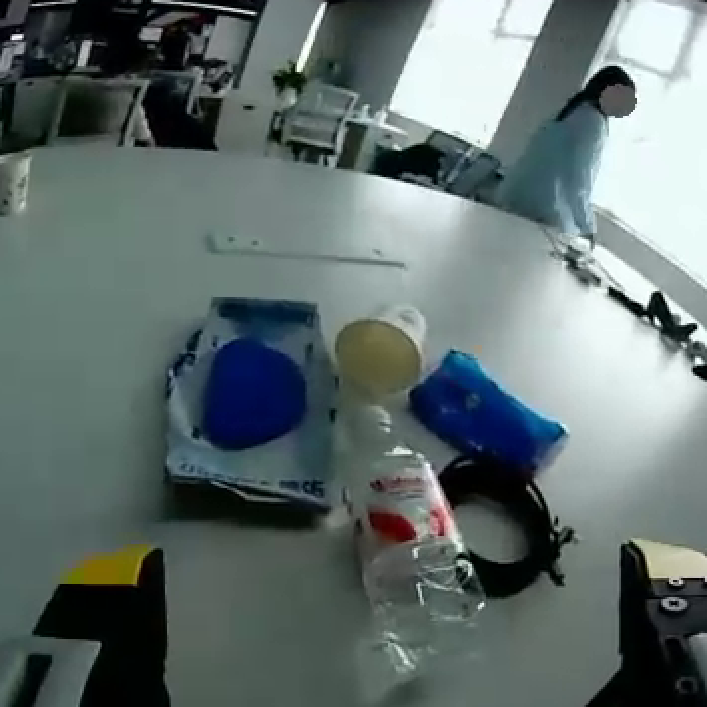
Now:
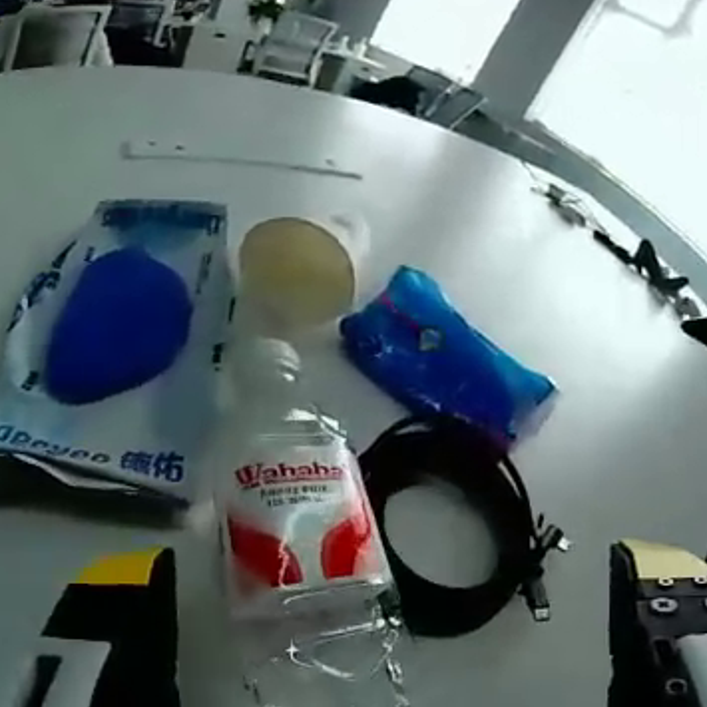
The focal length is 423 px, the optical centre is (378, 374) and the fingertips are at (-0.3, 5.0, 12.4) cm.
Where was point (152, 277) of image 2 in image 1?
[272, 361]
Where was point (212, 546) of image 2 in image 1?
[341, 537]
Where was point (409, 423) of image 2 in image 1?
[462, 459]
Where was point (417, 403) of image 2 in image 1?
[466, 446]
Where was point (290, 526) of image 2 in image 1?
[408, 510]
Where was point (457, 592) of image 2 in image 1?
[503, 565]
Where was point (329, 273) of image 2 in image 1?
[403, 359]
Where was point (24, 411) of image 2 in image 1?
[198, 454]
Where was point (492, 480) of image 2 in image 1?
[522, 497]
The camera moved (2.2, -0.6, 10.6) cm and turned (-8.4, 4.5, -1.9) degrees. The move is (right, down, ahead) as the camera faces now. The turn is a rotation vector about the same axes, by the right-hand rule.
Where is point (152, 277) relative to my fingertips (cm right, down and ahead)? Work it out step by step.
Match in image 1: (272, 361)
Lens distortion: too large to triangulate
Depth by eye ≈ 22.0 cm
Right of the camera ≈ -13.4 cm
Down from the camera ≈ -5.7 cm
From the fingertips = (right, down, depth) - fingertips = (-13.4, -5.7, 22.0) - (-0.3, 5.0, 12.4) = (-13.1, -10.7, 9.6) cm
Would the fingertips close on that exact spot? no
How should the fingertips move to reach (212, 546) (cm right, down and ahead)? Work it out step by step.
Match in image 1: (341, 537)
Lens distortion: too large to triangulate
Depth by eye ≈ 15.3 cm
Right of the camera ≈ -6.8 cm
Down from the camera ≈ 7.0 cm
From the fingertips = (right, down, depth) - fingertips = (-6.8, 7.0, 15.3) - (-0.3, 5.0, 12.4) = (-6.5, 2.0, 2.9) cm
Would the fingertips close on that exact spot? no
